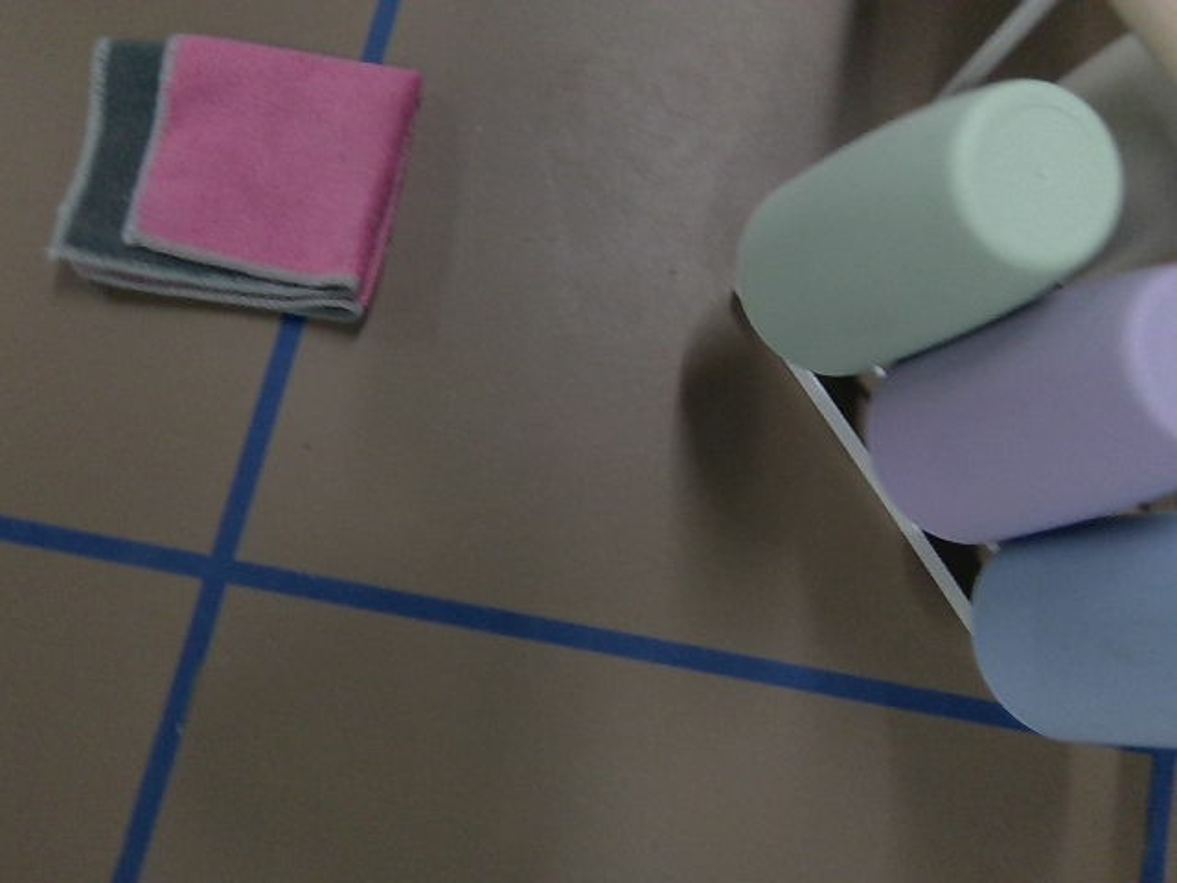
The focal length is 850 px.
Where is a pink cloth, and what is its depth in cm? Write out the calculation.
Pixel: (280, 146)
Edges: (152, 134), (398, 190)
Span in the image = √((398 - 152)² + (190 - 134)²) = 252 px
Real span ≈ 10.6 cm
Depth = focal length × real span / span in the image = 850 × 10.6 / 252 = 35.8 cm
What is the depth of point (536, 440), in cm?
36.2
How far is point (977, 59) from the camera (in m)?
0.394
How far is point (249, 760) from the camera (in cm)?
33.4
